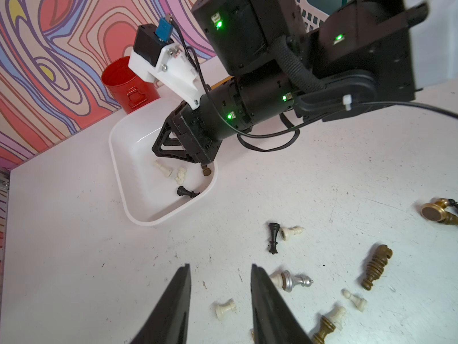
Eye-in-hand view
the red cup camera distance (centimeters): 39.8
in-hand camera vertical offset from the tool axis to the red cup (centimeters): 4.0 up
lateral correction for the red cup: left
